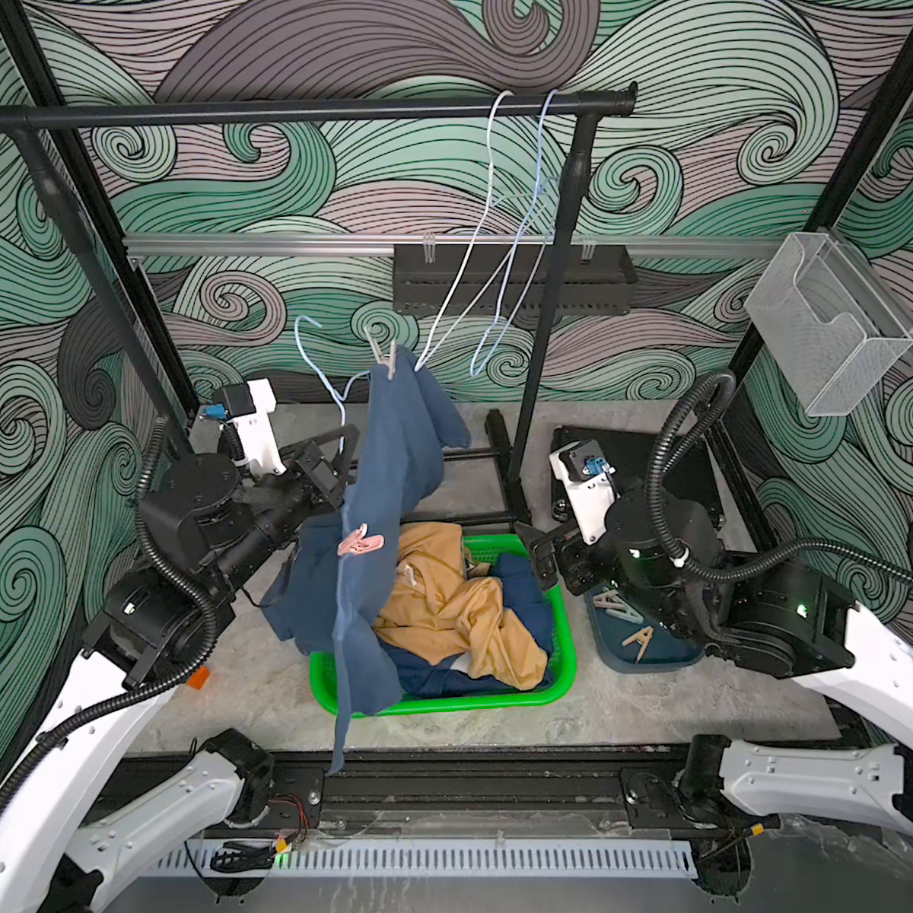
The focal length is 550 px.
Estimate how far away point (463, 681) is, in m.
0.82
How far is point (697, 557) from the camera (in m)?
0.40
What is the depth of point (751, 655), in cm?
39.3
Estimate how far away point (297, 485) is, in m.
0.51
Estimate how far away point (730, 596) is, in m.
0.42
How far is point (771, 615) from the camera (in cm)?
38.9
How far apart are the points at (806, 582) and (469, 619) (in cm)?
44.6
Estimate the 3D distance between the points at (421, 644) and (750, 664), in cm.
52.2
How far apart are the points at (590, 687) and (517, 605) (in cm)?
18.6
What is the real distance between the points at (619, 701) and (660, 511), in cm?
58.3
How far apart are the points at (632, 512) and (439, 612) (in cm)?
44.1
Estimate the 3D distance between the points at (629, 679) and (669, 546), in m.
0.57
